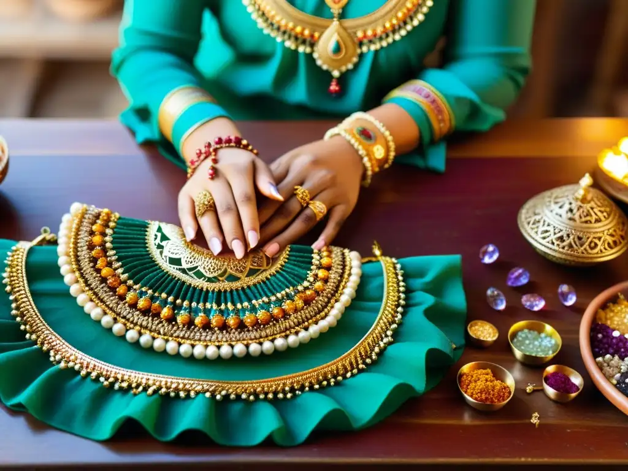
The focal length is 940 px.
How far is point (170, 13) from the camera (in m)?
1.038
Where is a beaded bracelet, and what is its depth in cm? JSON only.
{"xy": [367, 142], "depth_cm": 97.4}
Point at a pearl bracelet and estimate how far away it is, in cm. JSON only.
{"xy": [357, 149], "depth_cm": 97.0}
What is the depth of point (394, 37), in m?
1.017
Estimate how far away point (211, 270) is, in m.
0.843
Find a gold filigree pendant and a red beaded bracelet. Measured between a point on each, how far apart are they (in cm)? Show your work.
Gold filigree pendant: pixel (336, 53), depth ≈ 101.4 cm
Red beaded bracelet: pixel (214, 151), depth ≈ 93.6 cm
Difference across the image ≈ 16.7 cm
Depth difference = 101.4 - 93.6 = 7.8 cm
Straight-line distance = √(difference across the image² + depth difference²) = √(16.7² + 7.8²) = 18.4 cm
